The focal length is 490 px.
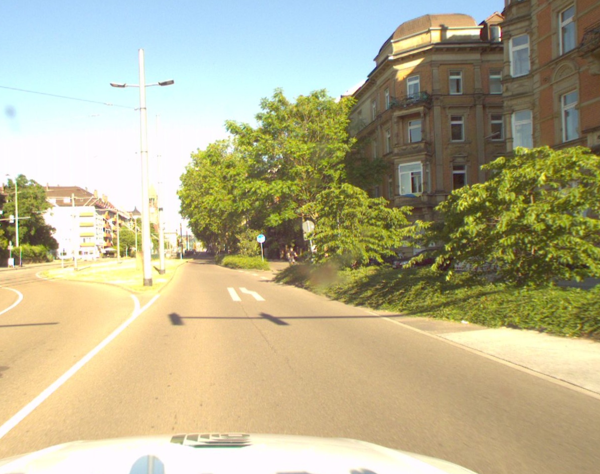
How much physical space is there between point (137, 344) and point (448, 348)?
496 cm

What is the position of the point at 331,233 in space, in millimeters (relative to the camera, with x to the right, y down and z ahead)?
(923, -106, 17632)

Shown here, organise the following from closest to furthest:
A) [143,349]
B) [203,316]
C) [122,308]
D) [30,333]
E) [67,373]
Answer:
1. [67,373]
2. [143,349]
3. [30,333]
4. [203,316]
5. [122,308]

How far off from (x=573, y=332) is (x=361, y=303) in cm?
596

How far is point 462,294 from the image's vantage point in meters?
11.2

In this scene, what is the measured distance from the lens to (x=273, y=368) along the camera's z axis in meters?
6.56

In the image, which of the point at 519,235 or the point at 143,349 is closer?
the point at 143,349

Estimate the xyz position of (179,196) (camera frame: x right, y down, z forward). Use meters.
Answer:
(-19.41, -6.23, 74.72)

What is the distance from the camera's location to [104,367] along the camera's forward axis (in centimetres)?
614

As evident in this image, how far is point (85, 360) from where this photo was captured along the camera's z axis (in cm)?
649

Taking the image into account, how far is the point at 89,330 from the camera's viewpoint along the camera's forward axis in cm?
911

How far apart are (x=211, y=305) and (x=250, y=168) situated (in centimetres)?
3421

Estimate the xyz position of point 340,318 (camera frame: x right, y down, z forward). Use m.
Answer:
(0.79, 1.83, 11.33)

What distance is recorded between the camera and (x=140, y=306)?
13.1 m

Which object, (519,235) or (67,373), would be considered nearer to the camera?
(67,373)

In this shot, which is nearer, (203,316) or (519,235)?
(519,235)

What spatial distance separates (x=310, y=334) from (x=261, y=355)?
211 cm

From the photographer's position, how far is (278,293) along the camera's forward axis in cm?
1763

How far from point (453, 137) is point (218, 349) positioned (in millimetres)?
35031

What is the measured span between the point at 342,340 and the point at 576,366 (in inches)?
129

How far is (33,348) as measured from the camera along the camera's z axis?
288 inches

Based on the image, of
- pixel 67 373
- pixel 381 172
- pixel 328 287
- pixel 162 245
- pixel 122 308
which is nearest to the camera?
pixel 67 373

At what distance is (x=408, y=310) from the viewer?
1190 centimetres
